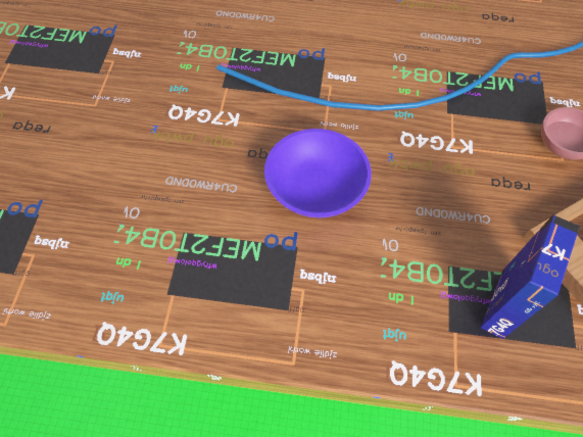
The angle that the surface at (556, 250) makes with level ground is 0 deg.
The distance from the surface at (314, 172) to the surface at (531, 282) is 196 millimetres.
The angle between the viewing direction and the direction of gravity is 31 deg.
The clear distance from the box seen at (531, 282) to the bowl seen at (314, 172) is 118 millimetres.
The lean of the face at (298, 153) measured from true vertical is 43 deg.
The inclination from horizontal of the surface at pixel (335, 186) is 0 deg.
